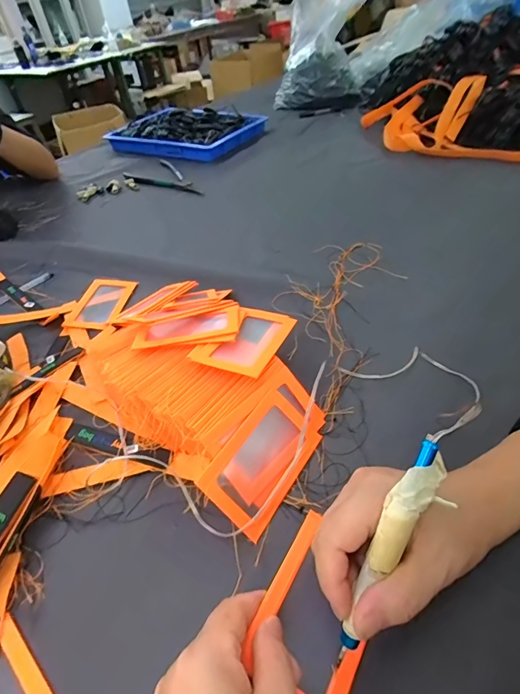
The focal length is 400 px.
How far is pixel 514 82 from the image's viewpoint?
798 mm

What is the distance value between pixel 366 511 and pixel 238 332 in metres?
0.199

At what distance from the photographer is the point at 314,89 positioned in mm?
1138

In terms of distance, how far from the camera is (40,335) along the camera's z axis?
500mm

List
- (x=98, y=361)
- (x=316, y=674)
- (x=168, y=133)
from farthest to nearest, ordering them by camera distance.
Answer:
(x=168, y=133)
(x=98, y=361)
(x=316, y=674)

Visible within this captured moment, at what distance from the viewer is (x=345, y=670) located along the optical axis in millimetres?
227

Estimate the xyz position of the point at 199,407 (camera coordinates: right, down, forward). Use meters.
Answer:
(-0.050, 0.050, 0.327)

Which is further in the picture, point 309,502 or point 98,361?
point 98,361

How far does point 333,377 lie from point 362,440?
77 millimetres

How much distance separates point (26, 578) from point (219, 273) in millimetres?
398

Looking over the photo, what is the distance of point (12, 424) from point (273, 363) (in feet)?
0.838

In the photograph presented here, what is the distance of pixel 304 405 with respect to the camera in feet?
1.166

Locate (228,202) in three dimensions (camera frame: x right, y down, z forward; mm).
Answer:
(-58, -265, 725)

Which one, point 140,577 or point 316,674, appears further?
point 140,577

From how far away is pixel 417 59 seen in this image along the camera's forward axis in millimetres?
960

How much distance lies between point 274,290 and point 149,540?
0.332 metres

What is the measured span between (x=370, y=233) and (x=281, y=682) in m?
0.960

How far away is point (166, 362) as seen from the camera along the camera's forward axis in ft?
1.197

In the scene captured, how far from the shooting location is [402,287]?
0.501m

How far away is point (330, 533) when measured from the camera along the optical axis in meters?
0.219

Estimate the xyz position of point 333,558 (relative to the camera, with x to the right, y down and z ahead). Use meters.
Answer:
(0.040, 0.115, 0.215)

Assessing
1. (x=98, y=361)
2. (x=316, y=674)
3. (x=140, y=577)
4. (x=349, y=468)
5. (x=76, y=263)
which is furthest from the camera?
(x=76, y=263)

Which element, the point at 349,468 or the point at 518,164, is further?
the point at 518,164
